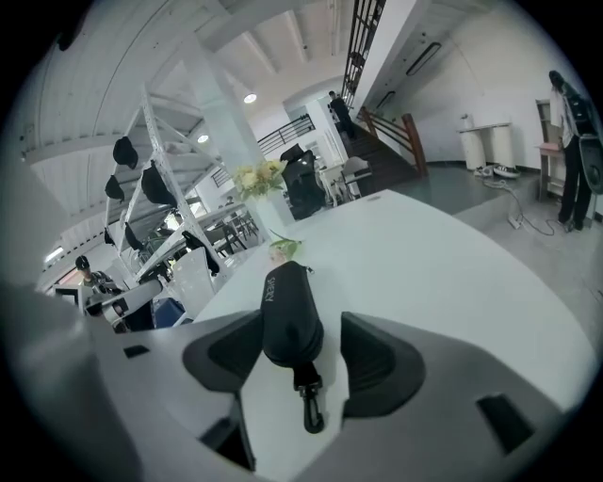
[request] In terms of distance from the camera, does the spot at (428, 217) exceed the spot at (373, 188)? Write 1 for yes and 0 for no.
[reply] 0
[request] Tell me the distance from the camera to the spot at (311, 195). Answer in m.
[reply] 1.501 m
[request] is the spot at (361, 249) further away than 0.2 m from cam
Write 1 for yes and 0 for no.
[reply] 1
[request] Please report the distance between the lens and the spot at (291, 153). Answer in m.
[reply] 1.568 m
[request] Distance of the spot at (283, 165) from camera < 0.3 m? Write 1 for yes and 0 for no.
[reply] 0
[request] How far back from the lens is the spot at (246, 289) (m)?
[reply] 0.315 m
